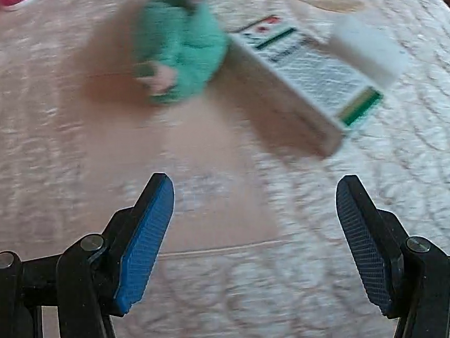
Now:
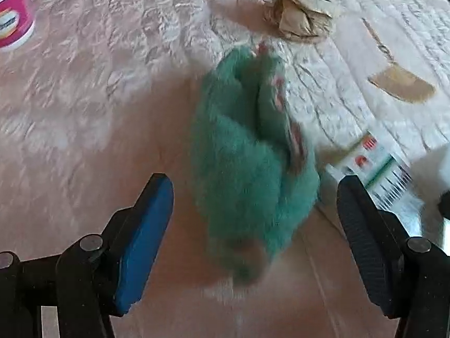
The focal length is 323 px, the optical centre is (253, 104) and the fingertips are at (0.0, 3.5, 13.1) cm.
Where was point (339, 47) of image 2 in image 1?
out of view
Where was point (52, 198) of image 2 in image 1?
[46, 78]
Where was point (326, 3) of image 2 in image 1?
out of view
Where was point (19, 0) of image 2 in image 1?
out of view
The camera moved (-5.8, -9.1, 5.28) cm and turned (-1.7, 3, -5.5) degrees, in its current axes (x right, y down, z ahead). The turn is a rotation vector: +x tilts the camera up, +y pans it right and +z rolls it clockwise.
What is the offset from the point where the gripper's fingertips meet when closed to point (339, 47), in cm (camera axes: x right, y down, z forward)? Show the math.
Match in image 1: out of view, so can't triangulate
Depth ≈ 26.7 cm
Right of the camera ≈ 7.3 cm
Down from the camera ≈ -4.9 cm
Offset = (right, down, depth) − fingertips = (7.3, -4.9, 26.7) − (0.0, 3.5, 13.1) = (7.3, -8.4, 13.6) cm
Between the fingers? no
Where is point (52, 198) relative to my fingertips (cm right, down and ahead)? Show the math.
Match in image 1: (46, 78)
Lens distortion: too large to triangulate
Depth ≈ 14.4 cm
Right of the camera ≈ -10.9 cm
Down from the camera ≈ 5.0 cm
Offset = (right, down, depth) − fingertips = (-10.9, 5.0, 14.4) − (0.0, 3.5, 13.1) = (-10.9, 1.5, 1.3) cm
Between the fingers? no
